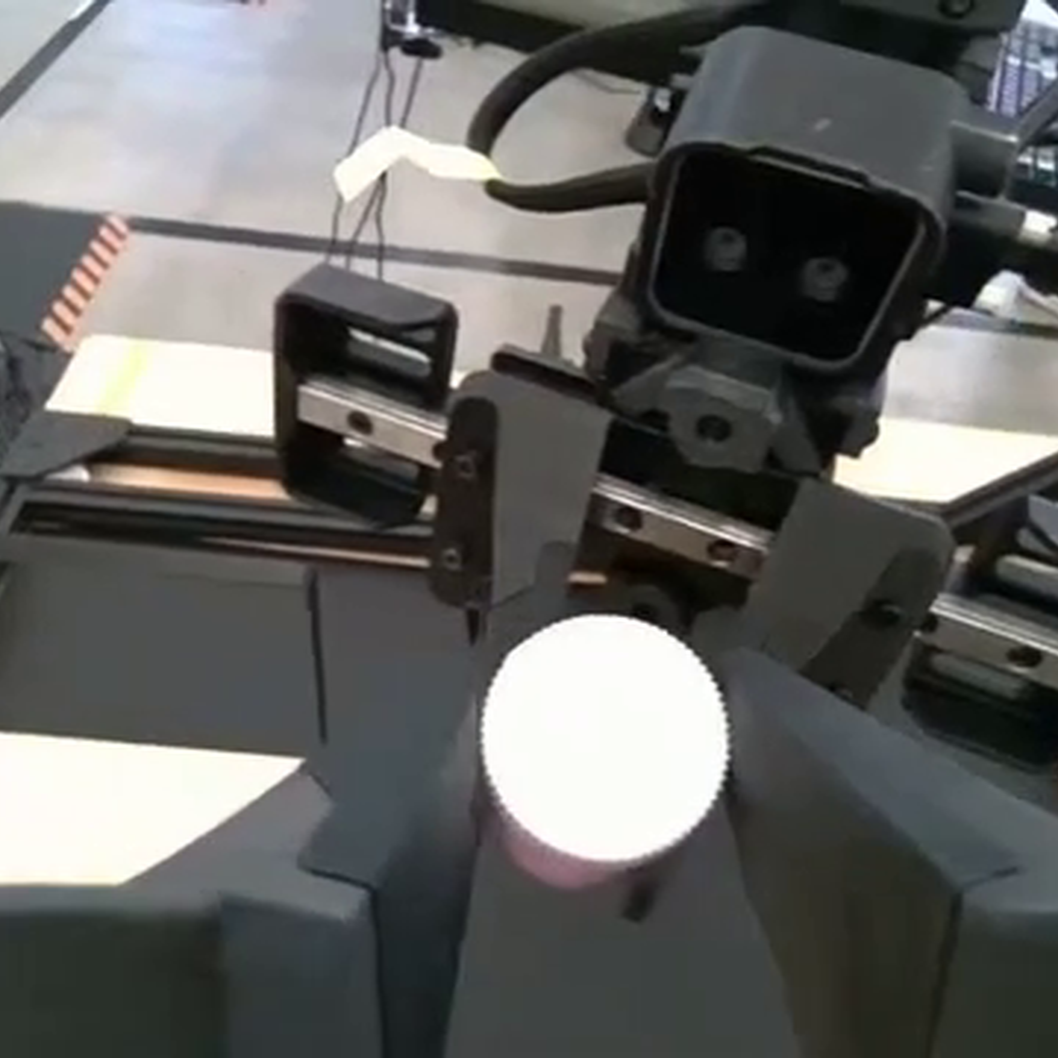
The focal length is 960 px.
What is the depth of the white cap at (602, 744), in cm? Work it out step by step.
Physical size ~ 2.5 cm
Opposite edges: (488, 783), (722, 705)
Apparent size = sqrt((722 - 488)**2 + (783 - 705)**2) = 247 px
Depth = focal length * physical size / apparent size = 960 * 2.5 / 247 = 9.7 cm
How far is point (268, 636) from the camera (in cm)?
52.0
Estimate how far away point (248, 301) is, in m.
2.130
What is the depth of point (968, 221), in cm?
16.9
